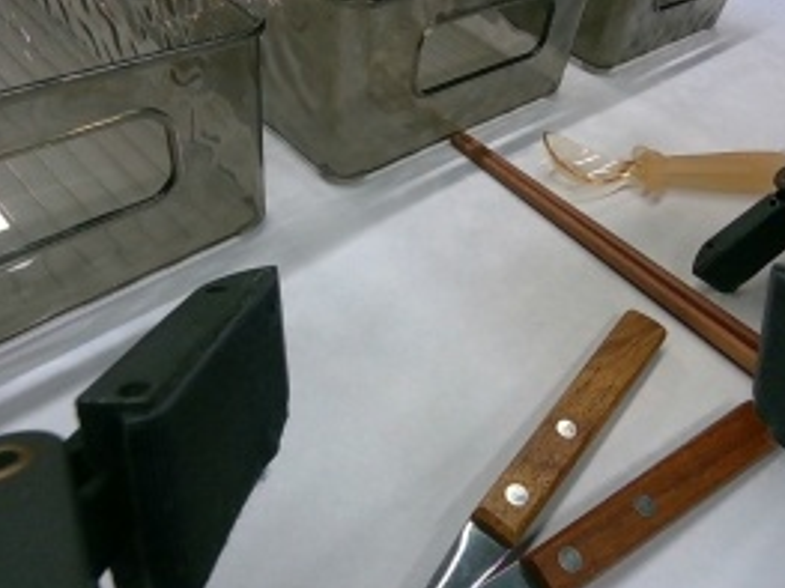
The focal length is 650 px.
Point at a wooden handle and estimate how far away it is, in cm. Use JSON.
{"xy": [511, 502], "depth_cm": 16.4}
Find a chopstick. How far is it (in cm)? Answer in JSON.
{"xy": [729, 335], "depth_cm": 23.2}
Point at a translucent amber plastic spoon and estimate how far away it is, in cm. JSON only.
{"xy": [711, 171], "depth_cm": 29.5}
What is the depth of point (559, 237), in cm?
26.0
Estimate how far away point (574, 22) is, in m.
0.311
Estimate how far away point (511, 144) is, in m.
0.301
